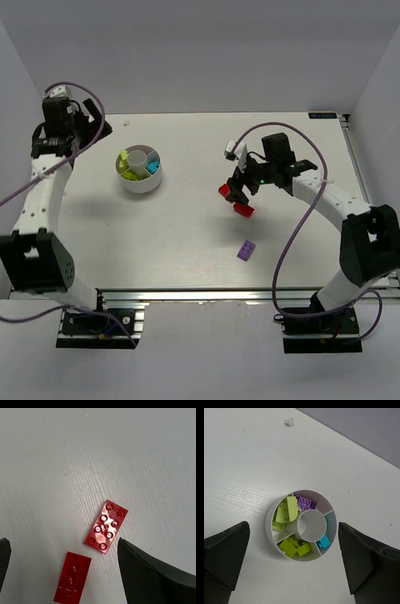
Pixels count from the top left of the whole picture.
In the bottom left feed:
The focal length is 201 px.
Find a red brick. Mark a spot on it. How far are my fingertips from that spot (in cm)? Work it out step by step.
Where the fingertips would meet: at (63, 543), depth ≈ 14.9 cm
Red brick: at (72, 579), depth ≈ 24.8 cm
Ahead = object depth - fingertip depth = 24.8 - 14.9 = 9.9 cm
Right of the fingertips ≈ 0.7 cm
Down from the fingertips ≈ 5.5 cm
Straight-line distance = √(ahead² + right² + down²) = √(9.9² + 0.7² + 5.5²) = 11.3 cm
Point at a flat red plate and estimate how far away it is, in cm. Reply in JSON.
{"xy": [106, 526], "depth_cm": 25.3}
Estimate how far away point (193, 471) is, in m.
0.28
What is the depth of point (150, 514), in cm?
27.3
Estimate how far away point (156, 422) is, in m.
0.28
